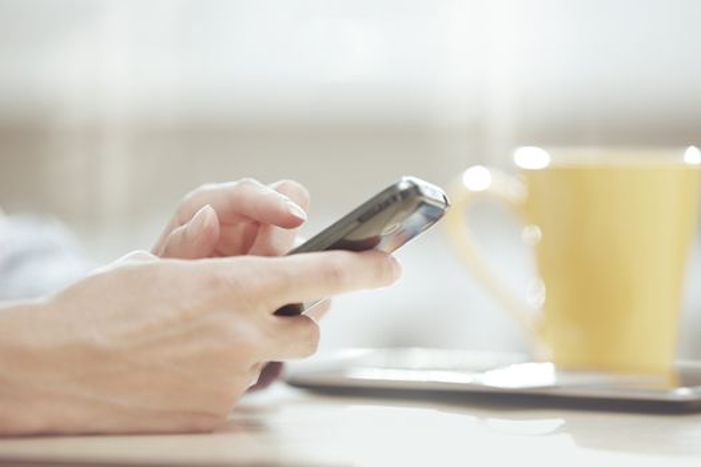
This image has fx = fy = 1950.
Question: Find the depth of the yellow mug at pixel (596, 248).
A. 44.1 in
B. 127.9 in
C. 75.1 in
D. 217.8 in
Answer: A.

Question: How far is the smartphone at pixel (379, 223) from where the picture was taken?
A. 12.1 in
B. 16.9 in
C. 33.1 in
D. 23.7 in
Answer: C.

